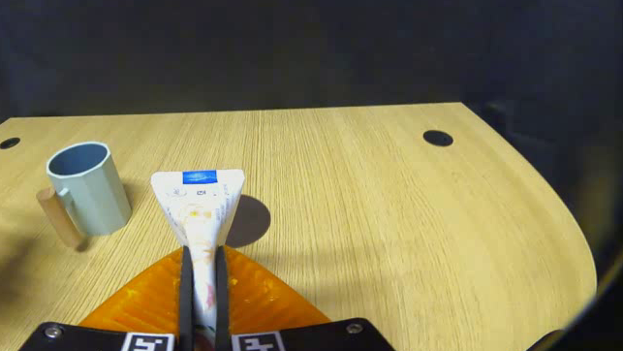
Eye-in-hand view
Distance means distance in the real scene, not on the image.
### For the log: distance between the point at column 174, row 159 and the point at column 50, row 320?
30.3 centimetres.

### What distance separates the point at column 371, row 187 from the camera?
38.2 centimetres.

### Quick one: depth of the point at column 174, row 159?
41.2 centimetres.

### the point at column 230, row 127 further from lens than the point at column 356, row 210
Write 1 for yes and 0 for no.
1

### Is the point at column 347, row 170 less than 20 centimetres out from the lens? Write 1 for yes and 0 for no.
0

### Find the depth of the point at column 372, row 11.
42.2 centimetres.

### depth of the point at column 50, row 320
18.4 centimetres.

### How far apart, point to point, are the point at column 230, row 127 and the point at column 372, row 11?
32.0 centimetres.

